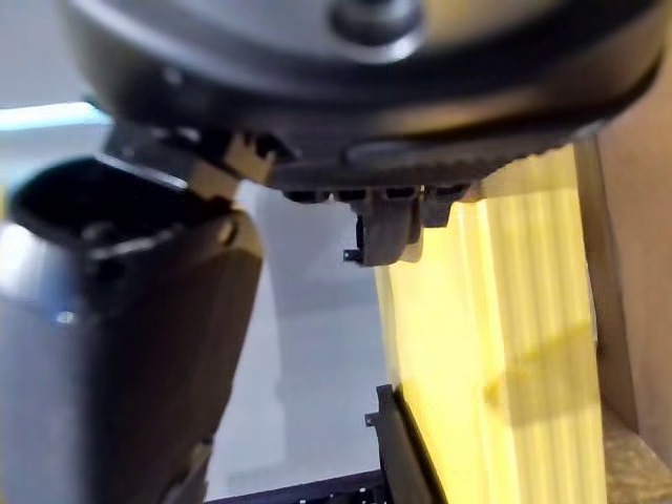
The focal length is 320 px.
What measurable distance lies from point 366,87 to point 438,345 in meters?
0.184

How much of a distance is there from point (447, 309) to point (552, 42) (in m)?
0.143

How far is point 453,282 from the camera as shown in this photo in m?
0.158

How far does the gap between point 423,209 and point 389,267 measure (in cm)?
24.5

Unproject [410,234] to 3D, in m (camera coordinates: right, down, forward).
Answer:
(0.044, -0.015, 0.209)

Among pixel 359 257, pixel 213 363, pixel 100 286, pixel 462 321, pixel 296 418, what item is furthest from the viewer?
pixel 296 418

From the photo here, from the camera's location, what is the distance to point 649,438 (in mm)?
339

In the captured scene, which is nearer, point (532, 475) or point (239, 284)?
point (239, 284)

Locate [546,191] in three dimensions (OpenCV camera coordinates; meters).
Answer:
(0.080, -0.026, 0.125)

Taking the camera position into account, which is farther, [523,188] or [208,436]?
[523,188]

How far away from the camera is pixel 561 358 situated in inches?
5.15

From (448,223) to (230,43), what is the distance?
119 millimetres

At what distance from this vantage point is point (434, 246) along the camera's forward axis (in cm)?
18.2

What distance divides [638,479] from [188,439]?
0.422 metres

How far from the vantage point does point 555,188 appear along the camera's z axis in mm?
125

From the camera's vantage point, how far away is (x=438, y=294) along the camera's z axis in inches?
7.36

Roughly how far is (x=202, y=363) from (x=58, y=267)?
28mm

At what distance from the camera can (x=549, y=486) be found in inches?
5.52

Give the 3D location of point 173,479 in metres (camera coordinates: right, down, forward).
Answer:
(-0.034, 0.044, 0.063)

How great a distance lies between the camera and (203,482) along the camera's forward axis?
0.243ft

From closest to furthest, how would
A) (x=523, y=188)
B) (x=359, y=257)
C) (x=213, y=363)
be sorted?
(x=213, y=363) → (x=523, y=188) → (x=359, y=257)

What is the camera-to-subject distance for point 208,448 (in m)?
0.073
